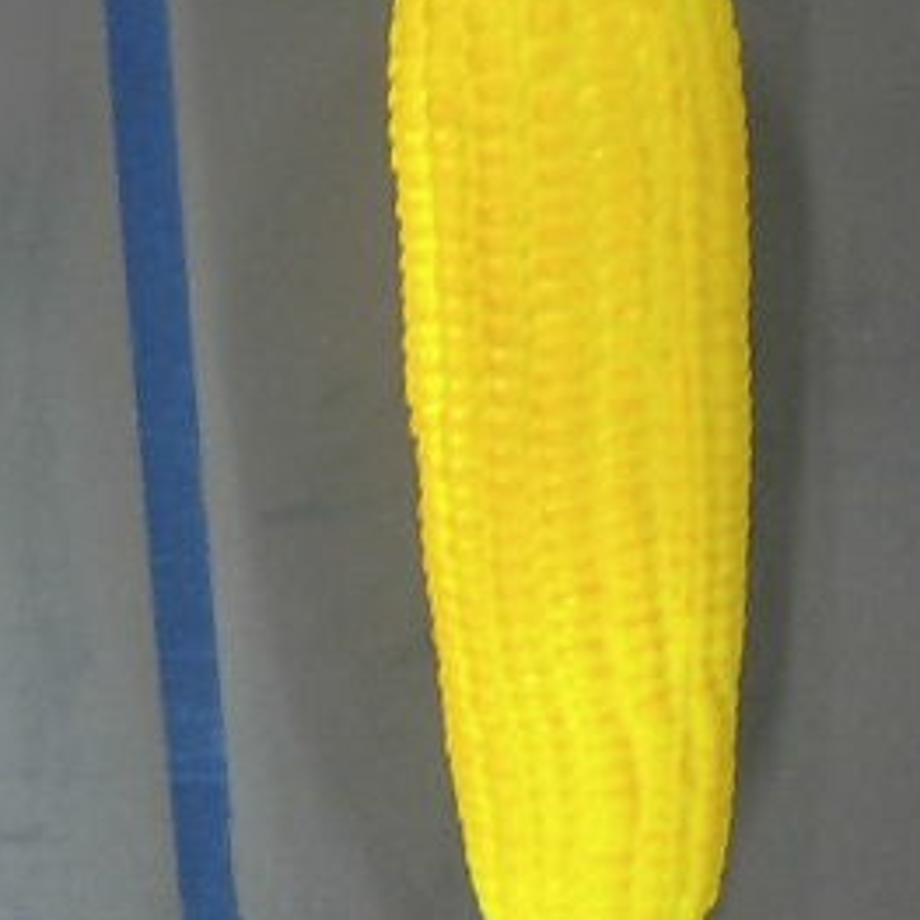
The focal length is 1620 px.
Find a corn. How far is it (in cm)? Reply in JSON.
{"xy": [564, 47], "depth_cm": 21.7}
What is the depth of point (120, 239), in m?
0.26
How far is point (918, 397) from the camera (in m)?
0.26
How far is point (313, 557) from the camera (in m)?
0.27
